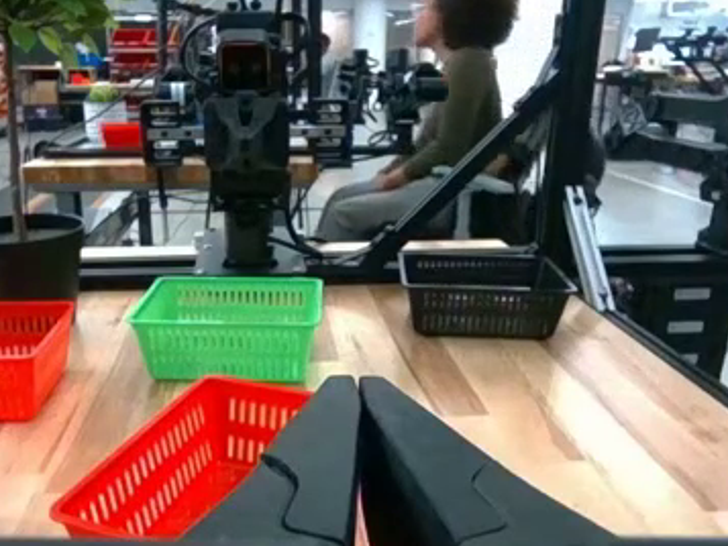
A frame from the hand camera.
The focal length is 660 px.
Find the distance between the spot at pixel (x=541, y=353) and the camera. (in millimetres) 625 mm.
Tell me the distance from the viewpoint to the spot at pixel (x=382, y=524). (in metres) 0.083 m.
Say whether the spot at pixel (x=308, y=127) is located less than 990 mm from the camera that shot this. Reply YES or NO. YES.
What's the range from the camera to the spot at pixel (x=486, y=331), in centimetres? 65.2 cm.
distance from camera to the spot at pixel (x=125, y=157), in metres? 1.794 m.
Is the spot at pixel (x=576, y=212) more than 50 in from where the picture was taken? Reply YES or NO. NO.
